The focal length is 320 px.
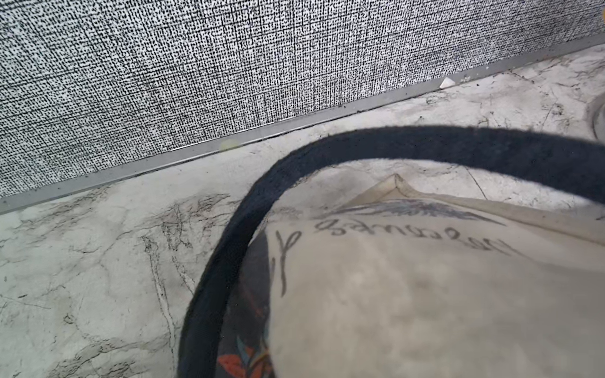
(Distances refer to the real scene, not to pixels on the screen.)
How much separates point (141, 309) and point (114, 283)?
0.043 meters

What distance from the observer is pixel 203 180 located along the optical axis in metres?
0.383

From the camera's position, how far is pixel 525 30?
19.70 inches

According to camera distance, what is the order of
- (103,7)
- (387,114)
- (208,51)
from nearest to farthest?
1. (103,7)
2. (208,51)
3. (387,114)

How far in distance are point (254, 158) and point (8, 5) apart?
260 millimetres

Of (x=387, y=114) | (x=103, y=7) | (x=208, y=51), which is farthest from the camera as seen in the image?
(x=387, y=114)

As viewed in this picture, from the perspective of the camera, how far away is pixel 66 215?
1.160 feet

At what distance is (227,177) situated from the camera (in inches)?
15.16

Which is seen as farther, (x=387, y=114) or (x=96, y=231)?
(x=387, y=114)

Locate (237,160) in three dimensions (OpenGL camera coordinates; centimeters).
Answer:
(-8.4, 3.2, -39.8)

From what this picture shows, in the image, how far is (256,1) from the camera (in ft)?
1.091

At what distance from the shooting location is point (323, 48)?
400 millimetres

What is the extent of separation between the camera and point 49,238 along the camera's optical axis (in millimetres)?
338

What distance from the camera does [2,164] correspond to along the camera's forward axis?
352 mm

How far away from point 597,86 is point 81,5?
65.1 centimetres

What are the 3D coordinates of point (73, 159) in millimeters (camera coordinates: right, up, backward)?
(-289, 34, -379)

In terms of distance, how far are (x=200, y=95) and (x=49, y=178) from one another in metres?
0.219

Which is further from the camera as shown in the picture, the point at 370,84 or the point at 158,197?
the point at 370,84

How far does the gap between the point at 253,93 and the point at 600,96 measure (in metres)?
0.481

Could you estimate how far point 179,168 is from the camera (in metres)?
0.392

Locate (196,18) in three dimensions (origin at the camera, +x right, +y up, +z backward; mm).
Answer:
(-109, 161, -321)

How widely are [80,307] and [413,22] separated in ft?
1.612

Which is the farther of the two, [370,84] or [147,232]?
[370,84]
